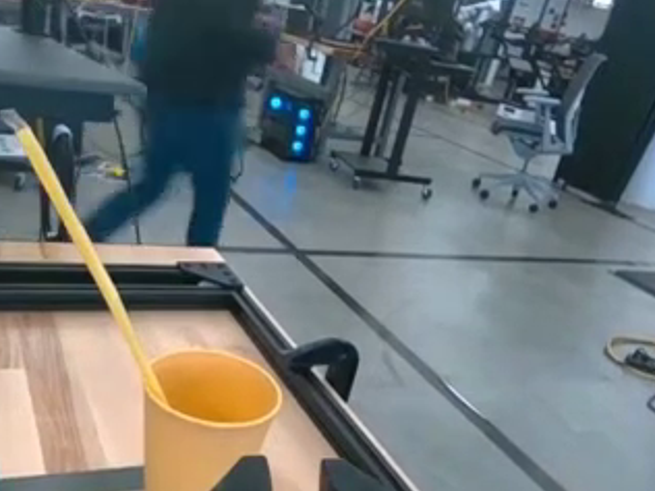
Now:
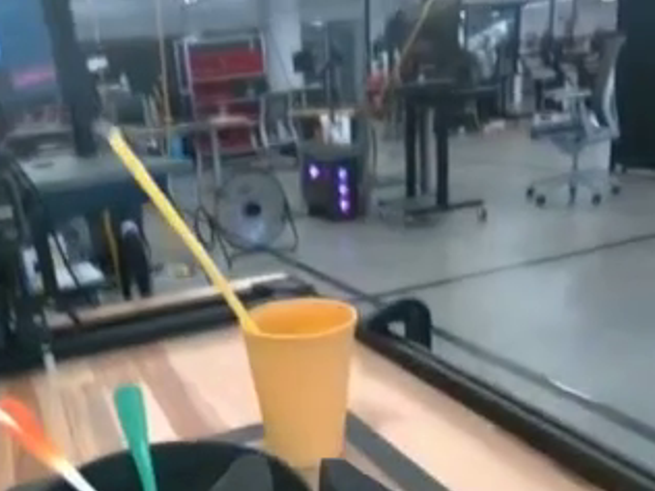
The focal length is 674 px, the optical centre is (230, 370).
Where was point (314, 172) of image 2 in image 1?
[275, 103]
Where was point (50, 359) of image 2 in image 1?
out of view
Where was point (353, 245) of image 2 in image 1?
[295, 190]
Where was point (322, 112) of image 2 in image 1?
[300, 42]
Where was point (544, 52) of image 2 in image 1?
[527, 43]
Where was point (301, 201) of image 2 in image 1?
[256, 129]
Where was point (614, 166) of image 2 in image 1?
[557, 180]
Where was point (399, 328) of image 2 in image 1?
[321, 370]
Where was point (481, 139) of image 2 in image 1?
[445, 113]
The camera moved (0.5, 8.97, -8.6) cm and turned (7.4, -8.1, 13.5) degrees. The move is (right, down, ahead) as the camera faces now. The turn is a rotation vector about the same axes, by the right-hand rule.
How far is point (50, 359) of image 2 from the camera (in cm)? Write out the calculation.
Same point in image 1: out of view, so can't triangulate
Depth ≈ 71.3 cm
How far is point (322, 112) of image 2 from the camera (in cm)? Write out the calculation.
Same point in image 1: (300, 42)
Lens distortion: small
Without the rotation = (300, 42) rotated by (-7.4, 8.1, -13.5) degrees = (325, 121)
Shift in y = 121 - 112 = 9 px, too small to triangulate
Depth ≈ 514.3 cm
